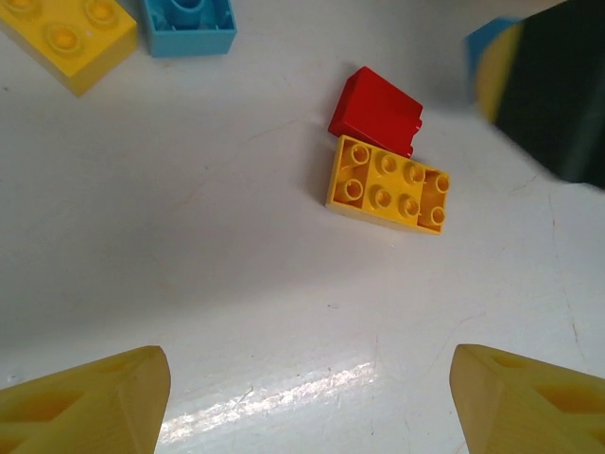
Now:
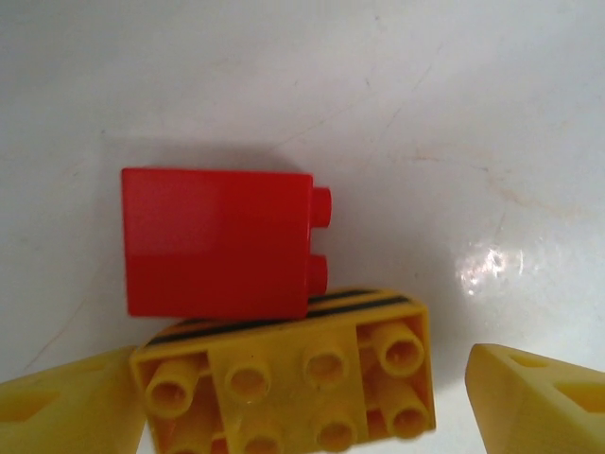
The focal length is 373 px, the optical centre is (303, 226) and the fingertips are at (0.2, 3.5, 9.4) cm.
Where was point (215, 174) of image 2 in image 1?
[394, 87]
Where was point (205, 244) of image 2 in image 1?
[383, 109]
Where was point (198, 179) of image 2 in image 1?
[388, 85]
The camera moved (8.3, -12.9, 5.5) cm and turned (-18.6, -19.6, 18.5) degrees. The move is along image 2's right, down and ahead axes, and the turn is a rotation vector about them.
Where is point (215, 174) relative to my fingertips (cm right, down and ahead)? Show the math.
In image 1: (394, 87)
Lens distortion: small
Without the rotation = (394, 87) rotated by (18.6, 19.6, -18.5) degrees = (491, -174)
Shift in y = -174 - 174 = -348 px
Pixels from centre = -174 - 226 = -400 px
Depth = (focal length * move down - pixels from centre * move ahead) / shift = (373 * (-12.9) - (-400) * 5.5) / (-348) = (-4811.7 - (-2200)) / (-348) = -2611.7 / (-348) = 7.5 cm
Right of the camera = (x - centre x) * depth / focal length = (215 - 303) * 7.5 / 373 = -1.8 cm
Down from the camera = (y - centre y) * depth / focal length = (174 - 226) * 7.5 / 373 = -1.0 cm
Offset = (right, down, depth) - fingertips = (-1.8, -1.0, 7.5) - (0.2, 3.5, 9.4) = (-2.0, -4.5, -1.9) cm
If I closed now, would that point be between the fingertips? no
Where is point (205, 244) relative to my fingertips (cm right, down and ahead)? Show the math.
In image 1: (383, 109)
Lens distortion: small
Without the rotation = (383, 109) rotated by (18.6, 19.6, -18.5) degrees = (482, -129)
Shift in y = -129 - 244 = -373 px
Pixels from centre = -129 - 226 = -355 px
Depth = (focal length * move down - pixels from centre * move ahead) / shift = (373 * (-12.9) - (-355) * 5.5) / (-373) = (-4811.7 - (-1952.5)) / (-373) = -2859.2 / (-373) = 7.7 cm
Right of the camera = (x - centre x) * depth / focal length = (205 - 303) * 7.7 / 373 = -2.0 cm
Down from the camera = (y - centre y) * depth / focal length = (244 - 226) * 7.7 / 373 = 0.4 cm
Offset = (right, down, depth) - fingertips = (-2.0, 0.4, 7.7) - (0.2, 3.5, 9.4) = (-2.2, -3.1, -1.7) cm
If I closed now, would that point be between the fingertips? no
